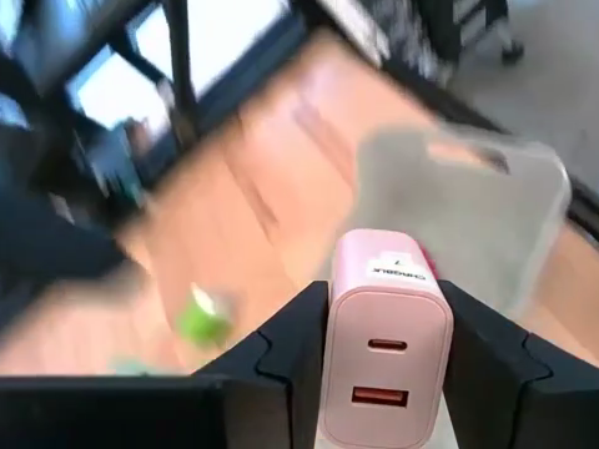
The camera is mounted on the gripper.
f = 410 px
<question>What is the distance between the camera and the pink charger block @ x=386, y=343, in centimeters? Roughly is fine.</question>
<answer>8 centimeters</answer>
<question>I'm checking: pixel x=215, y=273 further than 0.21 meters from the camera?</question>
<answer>yes</answer>
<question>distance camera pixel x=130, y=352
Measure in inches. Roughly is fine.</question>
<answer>18 inches</answer>
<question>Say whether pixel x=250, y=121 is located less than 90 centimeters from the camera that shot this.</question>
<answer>yes</answer>
